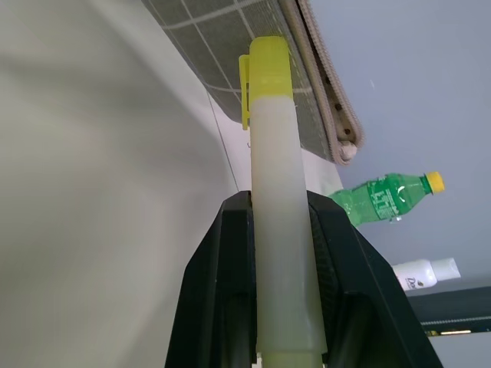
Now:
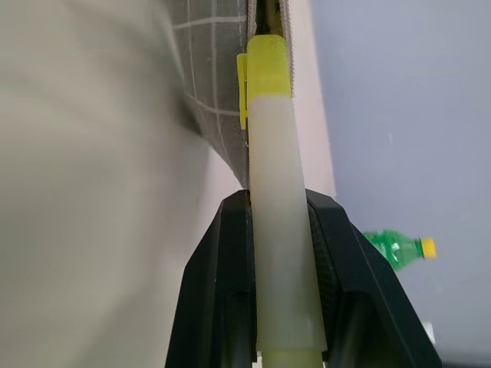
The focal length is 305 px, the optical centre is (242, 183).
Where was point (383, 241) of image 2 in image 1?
[388, 187]
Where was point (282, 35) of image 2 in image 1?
moved
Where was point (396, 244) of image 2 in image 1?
[401, 187]
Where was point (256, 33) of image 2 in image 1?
moved
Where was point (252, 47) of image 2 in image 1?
moved
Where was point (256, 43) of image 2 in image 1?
moved
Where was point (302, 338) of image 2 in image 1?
moved
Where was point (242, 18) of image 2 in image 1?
out of view
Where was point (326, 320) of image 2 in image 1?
on the gripper
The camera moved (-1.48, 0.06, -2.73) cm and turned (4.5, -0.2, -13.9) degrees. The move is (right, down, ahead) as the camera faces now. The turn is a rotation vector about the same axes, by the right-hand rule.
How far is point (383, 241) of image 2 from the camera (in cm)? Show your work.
In image 1: (388, 187)
Lens distortion: small
With the camera's turn undone = (388, 187) rotated by (-4.5, 0.2, 13.9) degrees = (382, 246)
Shift in y = 246 - 241 = 5 px, too small to triangulate
Estimated depth ≈ 46.2 cm
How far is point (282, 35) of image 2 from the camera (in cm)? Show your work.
In image 1: it moved, so can't triangulate
Estimated depth ≈ 9.9 cm
